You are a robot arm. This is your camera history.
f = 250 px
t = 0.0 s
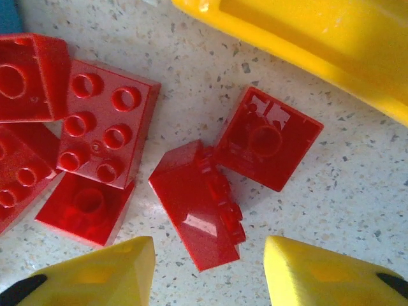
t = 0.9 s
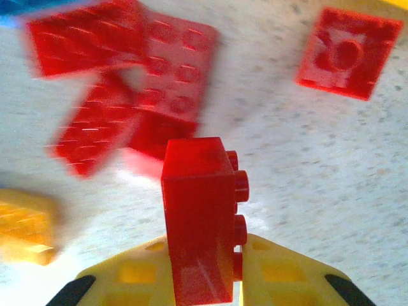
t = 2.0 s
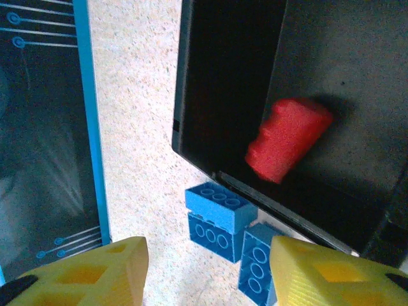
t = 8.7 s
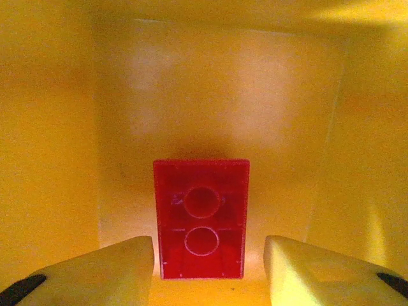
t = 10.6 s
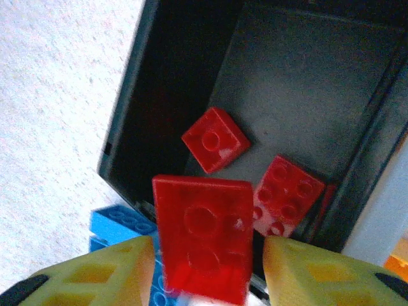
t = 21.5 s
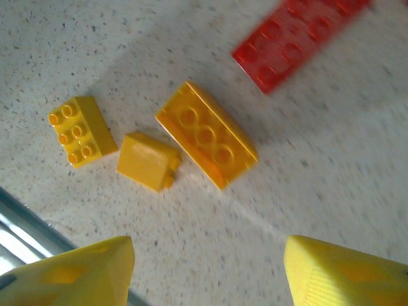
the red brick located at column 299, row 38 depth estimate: 12.5 cm
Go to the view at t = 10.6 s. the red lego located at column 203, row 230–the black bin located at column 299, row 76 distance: 12.0 cm
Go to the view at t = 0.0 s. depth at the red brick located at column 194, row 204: 9.8 cm
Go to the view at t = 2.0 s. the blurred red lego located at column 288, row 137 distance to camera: 14.2 cm
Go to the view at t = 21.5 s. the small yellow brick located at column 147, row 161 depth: 17.7 cm
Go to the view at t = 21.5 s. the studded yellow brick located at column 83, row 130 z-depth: 18.2 cm
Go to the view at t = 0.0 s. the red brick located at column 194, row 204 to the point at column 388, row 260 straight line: 12.1 cm
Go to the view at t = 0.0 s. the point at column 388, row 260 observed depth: 13.8 cm
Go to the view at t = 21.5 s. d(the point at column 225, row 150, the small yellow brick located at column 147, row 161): 5.9 cm
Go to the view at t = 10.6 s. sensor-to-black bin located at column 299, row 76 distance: 15.7 cm
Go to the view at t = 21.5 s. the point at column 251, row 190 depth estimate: 17.5 cm
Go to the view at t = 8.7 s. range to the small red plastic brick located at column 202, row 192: 9.2 cm
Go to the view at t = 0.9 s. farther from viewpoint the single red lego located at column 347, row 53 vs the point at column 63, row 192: the point at column 63, row 192
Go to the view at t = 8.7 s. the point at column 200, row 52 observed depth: 9.6 cm
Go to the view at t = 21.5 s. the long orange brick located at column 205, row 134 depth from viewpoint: 15.4 cm
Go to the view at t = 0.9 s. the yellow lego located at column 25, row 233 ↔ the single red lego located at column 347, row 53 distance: 23.4 cm
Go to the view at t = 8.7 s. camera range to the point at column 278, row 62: 9.7 cm
